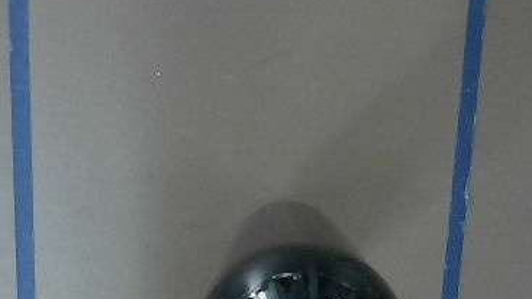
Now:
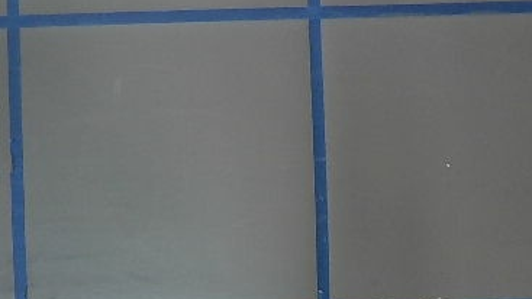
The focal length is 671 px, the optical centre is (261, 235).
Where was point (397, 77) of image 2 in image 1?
out of view
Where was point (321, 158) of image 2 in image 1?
out of view
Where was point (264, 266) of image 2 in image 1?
out of view
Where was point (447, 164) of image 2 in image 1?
out of view
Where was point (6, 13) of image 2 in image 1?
out of view
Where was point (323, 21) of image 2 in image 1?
out of view
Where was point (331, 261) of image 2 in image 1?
out of view
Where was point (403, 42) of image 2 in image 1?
out of view
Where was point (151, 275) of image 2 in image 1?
out of view
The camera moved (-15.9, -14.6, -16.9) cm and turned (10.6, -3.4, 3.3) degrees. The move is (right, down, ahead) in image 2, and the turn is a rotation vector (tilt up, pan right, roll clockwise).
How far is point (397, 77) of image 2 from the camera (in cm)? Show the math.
In image 1: out of view, so can't triangulate
Estimated depth ~ 53.5 cm
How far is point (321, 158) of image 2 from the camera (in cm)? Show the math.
In image 1: out of view, so can't triangulate
Estimated depth ~ 53.5 cm
